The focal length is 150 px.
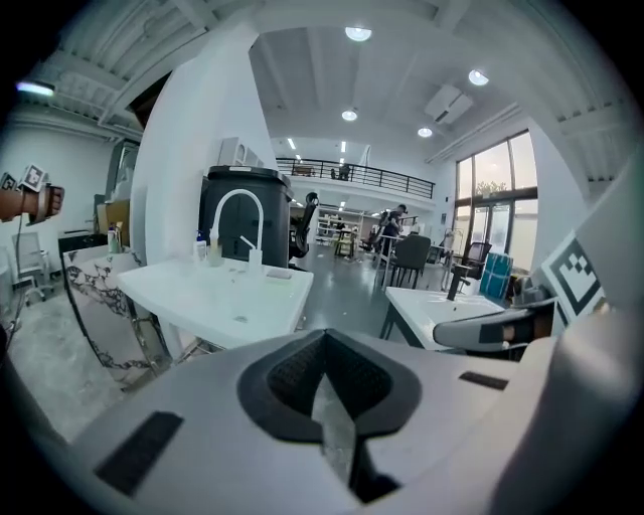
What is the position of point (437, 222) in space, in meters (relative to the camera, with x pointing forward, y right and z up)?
(5.441, 4.806, 1.396)

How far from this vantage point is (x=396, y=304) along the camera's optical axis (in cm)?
56.3

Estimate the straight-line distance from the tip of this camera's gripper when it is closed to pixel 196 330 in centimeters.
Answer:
33.8

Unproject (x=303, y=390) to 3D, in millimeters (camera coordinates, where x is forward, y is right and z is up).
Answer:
(76, -12, -85)

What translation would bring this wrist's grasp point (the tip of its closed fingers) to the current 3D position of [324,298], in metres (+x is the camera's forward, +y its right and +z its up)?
(1.444, 0.009, -0.391)

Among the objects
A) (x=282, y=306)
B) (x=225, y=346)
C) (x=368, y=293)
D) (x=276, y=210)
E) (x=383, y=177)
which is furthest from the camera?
(x=383, y=177)

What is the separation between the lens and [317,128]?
4.433 meters

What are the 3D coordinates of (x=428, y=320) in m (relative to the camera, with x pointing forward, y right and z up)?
(0.424, 0.349, -0.215)

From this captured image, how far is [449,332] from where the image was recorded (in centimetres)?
11.0

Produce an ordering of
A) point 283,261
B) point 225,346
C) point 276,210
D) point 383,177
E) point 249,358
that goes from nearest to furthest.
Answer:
point 249,358 < point 225,346 < point 276,210 < point 283,261 < point 383,177

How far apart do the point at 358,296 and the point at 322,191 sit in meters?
5.102

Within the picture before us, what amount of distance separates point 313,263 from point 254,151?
7.806 ft

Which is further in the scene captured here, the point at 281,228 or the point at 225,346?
the point at 281,228

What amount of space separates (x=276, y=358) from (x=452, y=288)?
877mm

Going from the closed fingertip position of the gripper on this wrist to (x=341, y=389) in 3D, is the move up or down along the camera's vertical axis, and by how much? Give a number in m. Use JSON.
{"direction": "down", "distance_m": 0.038}

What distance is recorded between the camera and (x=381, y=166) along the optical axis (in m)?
5.654

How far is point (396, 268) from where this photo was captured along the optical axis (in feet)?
5.844

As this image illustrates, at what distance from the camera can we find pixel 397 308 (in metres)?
0.546

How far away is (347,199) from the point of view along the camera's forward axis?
5.926 m

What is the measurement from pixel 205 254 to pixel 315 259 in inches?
107.87

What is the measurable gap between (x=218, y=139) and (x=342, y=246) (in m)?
3.521

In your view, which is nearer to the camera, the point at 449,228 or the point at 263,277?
the point at 263,277

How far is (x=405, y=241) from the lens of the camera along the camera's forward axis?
5.238 ft

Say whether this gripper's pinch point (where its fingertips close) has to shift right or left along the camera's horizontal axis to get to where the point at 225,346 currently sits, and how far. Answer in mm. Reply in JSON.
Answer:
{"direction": "left", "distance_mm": 206}

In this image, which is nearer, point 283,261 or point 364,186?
point 283,261

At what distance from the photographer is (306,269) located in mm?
2503

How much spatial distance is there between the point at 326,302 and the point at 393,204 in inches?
232.52
